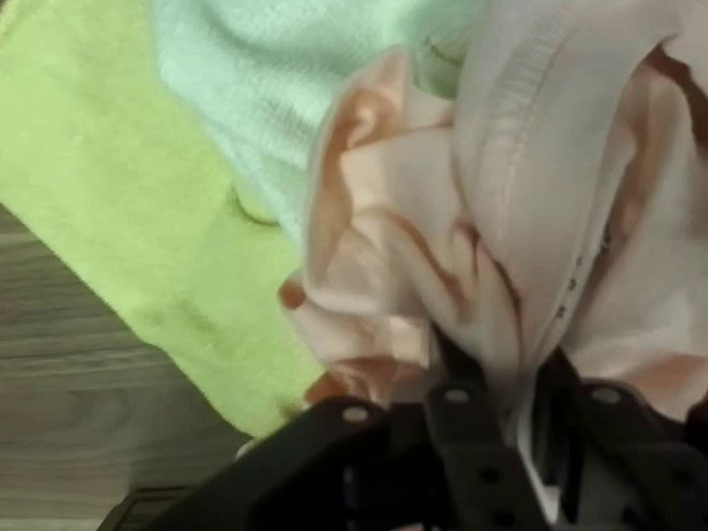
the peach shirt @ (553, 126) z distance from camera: 5.8 inches
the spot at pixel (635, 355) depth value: 6.3 inches
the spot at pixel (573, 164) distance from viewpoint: 5.7 inches
